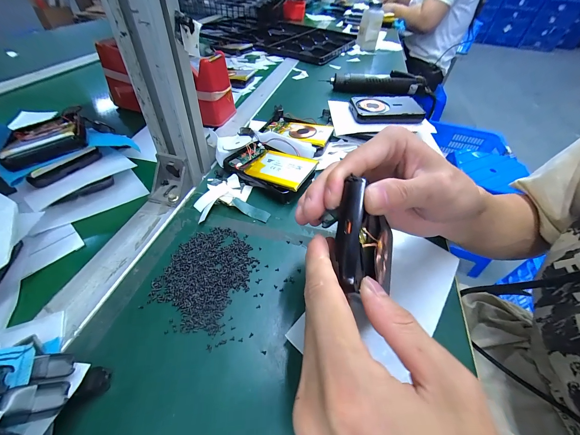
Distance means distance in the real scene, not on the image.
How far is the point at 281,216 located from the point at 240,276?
85mm

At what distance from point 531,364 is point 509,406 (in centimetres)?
6.4

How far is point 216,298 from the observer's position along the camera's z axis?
0.679 feet

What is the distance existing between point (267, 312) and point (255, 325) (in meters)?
0.014

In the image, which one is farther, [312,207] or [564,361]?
[564,361]

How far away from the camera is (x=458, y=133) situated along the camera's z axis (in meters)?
1.377

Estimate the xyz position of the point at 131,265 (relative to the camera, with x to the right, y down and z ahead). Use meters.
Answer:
(-0.145, 0.044, 0.223)

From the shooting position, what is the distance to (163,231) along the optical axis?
0.832 ft

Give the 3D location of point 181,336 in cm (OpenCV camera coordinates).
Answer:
(-8.3, 9.1, 18.7)

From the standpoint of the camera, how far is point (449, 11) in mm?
1096

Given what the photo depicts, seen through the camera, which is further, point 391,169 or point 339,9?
point 339,9

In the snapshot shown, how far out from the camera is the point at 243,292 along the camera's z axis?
0.702ft

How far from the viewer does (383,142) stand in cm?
17.1

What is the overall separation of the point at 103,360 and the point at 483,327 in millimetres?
457

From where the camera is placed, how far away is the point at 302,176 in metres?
0.292

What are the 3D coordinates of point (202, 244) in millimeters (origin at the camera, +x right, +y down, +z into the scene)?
(-87, 27, 243)

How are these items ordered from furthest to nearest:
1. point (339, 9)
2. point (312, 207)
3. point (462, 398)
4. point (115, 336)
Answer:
point (339, 9) > point (115, 336) > point (312, 207) > point (462, 398)

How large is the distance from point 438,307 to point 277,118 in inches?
13.81

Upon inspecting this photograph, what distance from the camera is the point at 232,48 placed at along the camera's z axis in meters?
0.701

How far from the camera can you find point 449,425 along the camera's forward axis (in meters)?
0.089

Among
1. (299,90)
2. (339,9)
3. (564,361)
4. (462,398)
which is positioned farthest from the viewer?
(339,9)

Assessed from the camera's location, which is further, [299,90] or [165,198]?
[299,90]

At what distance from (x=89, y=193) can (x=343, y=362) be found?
324 mm
